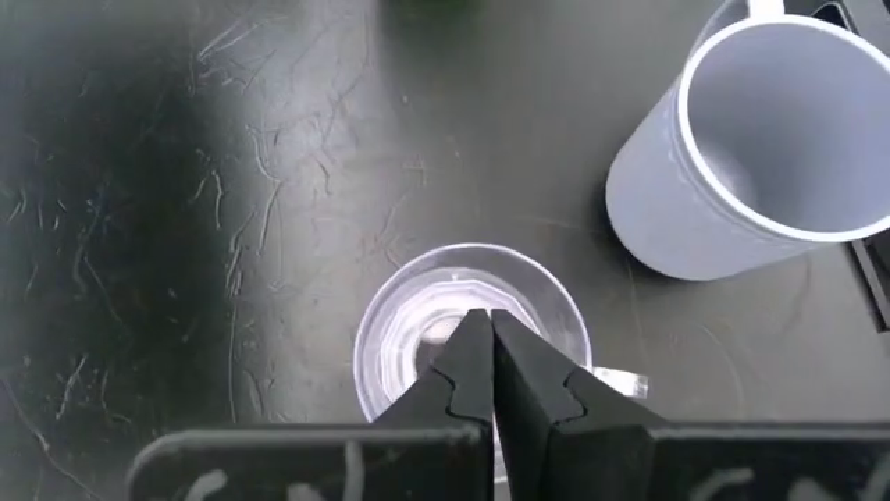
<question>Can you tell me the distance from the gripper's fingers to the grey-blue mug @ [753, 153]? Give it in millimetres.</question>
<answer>About 188 mm straight-line.</answer>
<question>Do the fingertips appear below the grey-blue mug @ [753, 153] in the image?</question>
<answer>Yes.</answer>
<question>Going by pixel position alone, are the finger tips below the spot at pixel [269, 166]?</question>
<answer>Yes.</answer>
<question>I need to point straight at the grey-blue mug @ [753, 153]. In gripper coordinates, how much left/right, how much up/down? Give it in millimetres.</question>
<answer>Move 138 mm right and 27 mm up.</answer>
